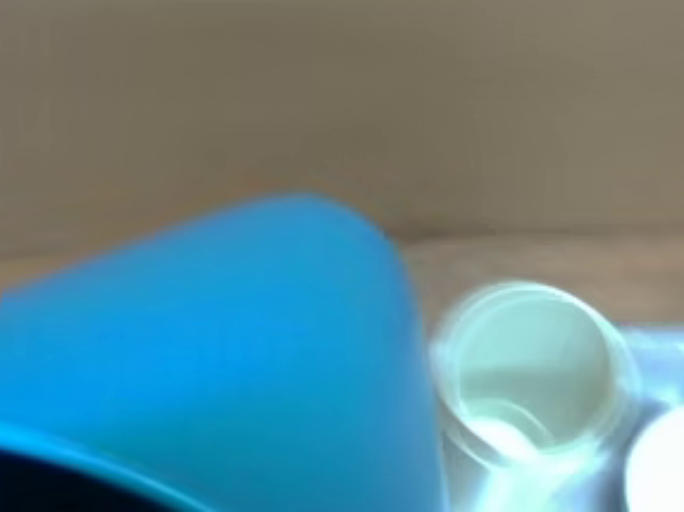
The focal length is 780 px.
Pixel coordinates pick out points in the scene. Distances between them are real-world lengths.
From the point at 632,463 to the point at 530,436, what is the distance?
0.076 metres

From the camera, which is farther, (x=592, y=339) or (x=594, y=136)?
(x=594, y=136)

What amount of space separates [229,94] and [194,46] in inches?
1.64

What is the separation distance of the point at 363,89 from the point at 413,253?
0.181 m

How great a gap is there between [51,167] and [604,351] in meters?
0.401

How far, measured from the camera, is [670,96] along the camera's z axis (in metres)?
0.507

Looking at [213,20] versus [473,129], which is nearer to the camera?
[213,20]

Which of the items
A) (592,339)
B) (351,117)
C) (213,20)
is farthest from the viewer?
(351,117)

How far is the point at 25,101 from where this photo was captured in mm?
519

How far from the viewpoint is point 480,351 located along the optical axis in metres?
0.415

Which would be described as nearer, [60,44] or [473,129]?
[60,44]

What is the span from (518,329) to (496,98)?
0.178 m

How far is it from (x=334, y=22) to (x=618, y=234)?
1.066 feet

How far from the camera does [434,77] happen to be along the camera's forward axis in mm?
494

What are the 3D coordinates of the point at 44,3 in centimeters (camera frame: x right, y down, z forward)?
(-15.8, -13.6, 45.4)

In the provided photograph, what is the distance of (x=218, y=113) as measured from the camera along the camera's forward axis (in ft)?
1.727

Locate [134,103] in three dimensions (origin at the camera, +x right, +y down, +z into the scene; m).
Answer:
(-0.128, -0.095, 0.519)

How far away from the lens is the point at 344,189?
23.52 inches

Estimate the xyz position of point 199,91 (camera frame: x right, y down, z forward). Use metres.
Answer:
(-0.087, -0.102, 0.509)

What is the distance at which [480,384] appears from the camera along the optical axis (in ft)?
1.453

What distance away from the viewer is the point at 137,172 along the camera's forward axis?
1.905 feet

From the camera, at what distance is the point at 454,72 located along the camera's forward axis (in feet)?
1.615

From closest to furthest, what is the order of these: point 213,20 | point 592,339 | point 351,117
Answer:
1. point 592,339
2. point 213,20
3. point 351,117
